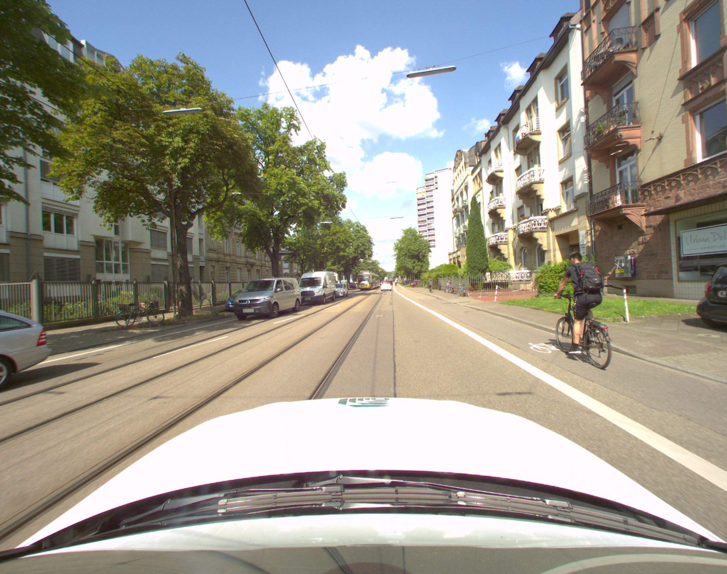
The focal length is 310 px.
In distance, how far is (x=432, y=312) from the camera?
14182 mm

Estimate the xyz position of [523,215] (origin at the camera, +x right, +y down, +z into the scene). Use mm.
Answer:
(14306, -6359, 28310)

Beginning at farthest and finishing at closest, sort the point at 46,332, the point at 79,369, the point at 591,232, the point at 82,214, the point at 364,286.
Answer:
the point at 364,286, the point at 82,214, the point at 591,232, the point at 79,369, the point at 46,332

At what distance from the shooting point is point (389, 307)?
57.7ft

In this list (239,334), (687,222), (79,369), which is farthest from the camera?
(687,222)

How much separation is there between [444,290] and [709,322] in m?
26.4

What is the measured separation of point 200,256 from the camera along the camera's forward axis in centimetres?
3373

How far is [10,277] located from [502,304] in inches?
1028

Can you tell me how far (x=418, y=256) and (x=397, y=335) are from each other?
6522 centimetres

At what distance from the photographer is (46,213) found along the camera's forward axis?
20.7 meters

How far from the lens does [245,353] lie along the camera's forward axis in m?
7.08

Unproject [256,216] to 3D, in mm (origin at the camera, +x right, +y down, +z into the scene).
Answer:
(-8088, -5228, 23496)

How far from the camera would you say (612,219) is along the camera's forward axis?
16293 millimetres

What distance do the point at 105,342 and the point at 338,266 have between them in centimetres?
5212

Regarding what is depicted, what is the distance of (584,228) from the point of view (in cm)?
1833

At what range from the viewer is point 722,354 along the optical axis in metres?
5.53

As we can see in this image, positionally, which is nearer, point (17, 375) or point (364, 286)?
point (17, 375)

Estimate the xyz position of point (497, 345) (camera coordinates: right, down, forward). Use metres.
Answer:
(3.04, 1.29, 7.21)

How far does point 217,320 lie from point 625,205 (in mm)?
20150

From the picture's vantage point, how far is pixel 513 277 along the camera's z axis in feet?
84.4

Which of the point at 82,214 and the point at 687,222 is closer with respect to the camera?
the point at 687,222

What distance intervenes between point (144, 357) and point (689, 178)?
748 inches

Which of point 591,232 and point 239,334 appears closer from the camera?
point 239,334
